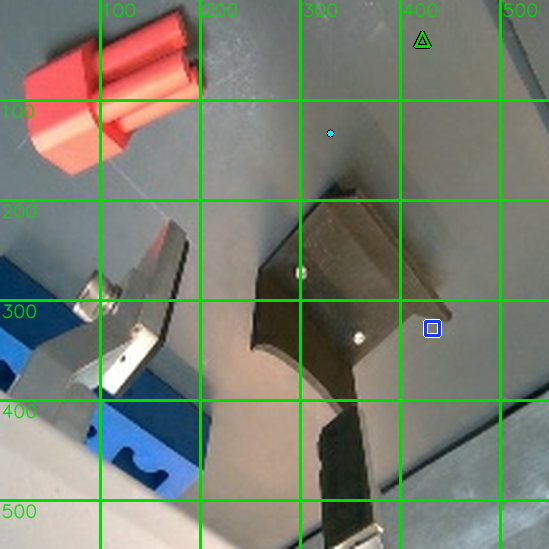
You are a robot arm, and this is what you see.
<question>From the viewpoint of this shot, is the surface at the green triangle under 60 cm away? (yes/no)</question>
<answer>yes</answer>
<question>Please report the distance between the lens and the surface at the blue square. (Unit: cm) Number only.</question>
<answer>36</answer>
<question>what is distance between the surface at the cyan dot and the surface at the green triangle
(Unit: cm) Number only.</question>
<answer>8</answer>
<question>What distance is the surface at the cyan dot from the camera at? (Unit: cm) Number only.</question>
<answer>29</answer>
